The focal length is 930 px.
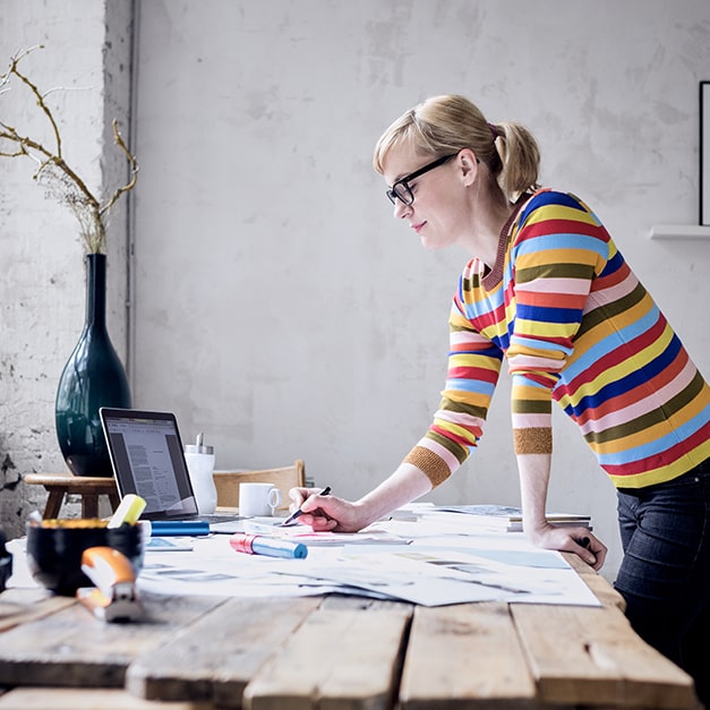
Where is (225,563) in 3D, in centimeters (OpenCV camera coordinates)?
(-16, 27, 119)

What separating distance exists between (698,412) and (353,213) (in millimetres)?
2361

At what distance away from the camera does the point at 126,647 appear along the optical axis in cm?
74

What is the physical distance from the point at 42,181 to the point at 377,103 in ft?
4.33

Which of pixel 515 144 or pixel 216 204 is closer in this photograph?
pixel 515 144

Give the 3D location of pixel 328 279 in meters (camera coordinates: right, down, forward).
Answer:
(-0.10, -0.30, 3.68)

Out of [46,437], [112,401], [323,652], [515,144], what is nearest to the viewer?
[323,652]

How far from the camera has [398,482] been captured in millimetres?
1737

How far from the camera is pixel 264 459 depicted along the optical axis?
3631 millimetres

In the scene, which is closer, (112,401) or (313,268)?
(112,401)

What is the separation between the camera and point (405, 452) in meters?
3.62

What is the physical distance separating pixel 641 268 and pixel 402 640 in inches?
122

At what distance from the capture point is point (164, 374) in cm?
367

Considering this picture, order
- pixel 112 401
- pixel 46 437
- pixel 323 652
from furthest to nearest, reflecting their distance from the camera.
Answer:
pixel 46 437
pixel 112 401
pixel 323 652

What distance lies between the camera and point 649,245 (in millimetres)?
3637

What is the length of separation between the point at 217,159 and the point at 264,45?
491mm

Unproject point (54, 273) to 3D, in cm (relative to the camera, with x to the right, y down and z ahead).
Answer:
(-108, -29, 338)

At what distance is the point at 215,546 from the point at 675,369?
779 millimetres

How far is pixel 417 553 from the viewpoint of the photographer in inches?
51.8

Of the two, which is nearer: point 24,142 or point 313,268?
point 24,142

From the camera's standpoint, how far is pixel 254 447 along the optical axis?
363 cm

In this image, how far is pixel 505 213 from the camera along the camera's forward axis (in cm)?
174

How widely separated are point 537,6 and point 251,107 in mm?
1202
